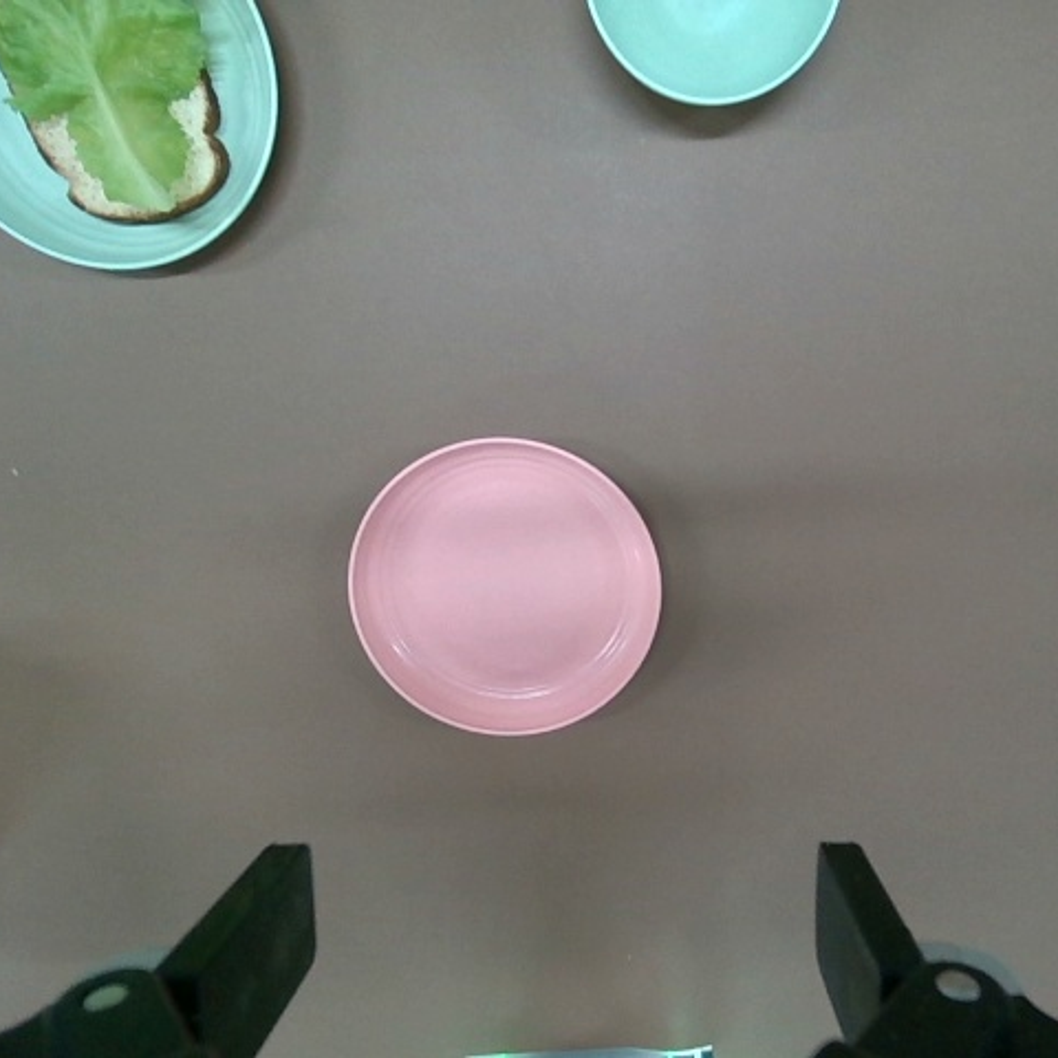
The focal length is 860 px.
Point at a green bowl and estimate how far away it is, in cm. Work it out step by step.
Position in the image: (706, 54)
Edges: (613, 52), (812, 52)
Apparent size = 812 - 613 = 199 px
Actual size ≈ 10.4 cm
Distance from the camera = focal length × actual size / apparent size = 860 × 10.4 / 199 = 44.9 cm
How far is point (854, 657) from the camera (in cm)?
57.8
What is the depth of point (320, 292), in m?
0.513
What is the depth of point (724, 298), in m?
0.518
